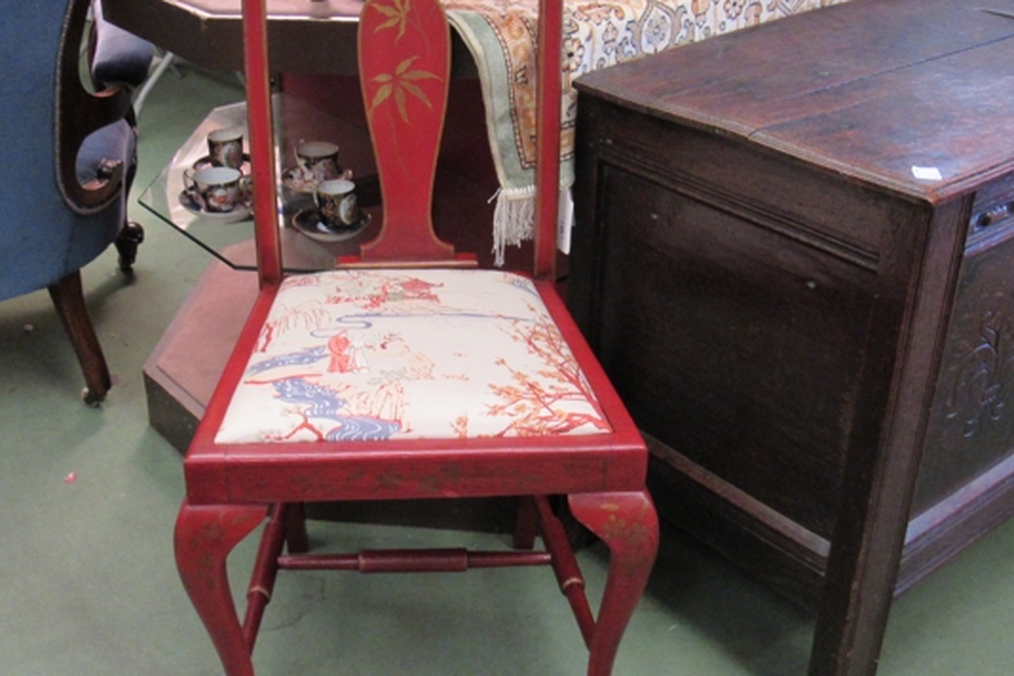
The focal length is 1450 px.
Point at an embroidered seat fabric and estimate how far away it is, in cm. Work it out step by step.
Pixel: (409, 363)
Endpoints: (249, 363), (576, 363)
Size in pixels = 576 - 249 = 327 px
Real size ~ 41.2 cm
Distance = focal length * real size / size in pixels = 1450 * 41.2 / 327 = 182.7 cm
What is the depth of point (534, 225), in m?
2.118
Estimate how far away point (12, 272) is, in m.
2.567
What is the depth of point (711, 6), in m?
2.271
